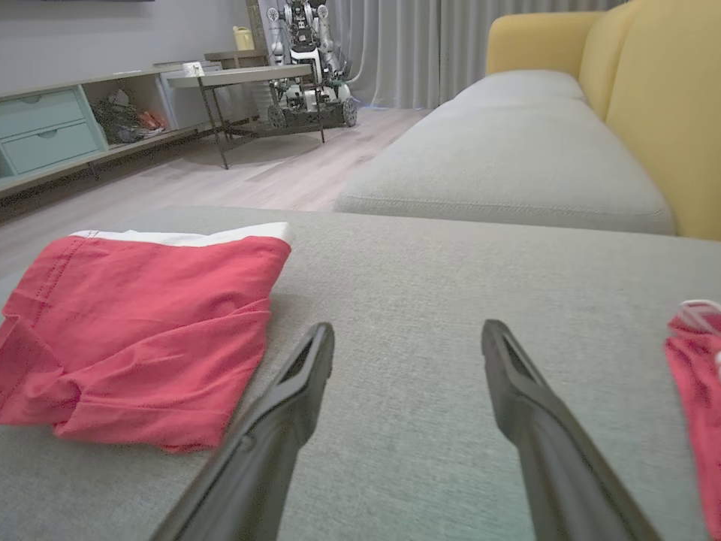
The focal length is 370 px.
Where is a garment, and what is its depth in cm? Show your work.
Pixel: (124, 331)
Endpoints: (3, 308), (266, 342)
Size in pixels = √((266 - 3)² + (342 - 308)²) = 265 px
Actual size ≈ 16.0 cm
Distance from the camera = focal length · actual size / size in pixels = 370 · 16.0 / 265 = 22.3 cm
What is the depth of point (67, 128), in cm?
172.8
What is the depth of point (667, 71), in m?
0.733
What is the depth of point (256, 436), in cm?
7.2
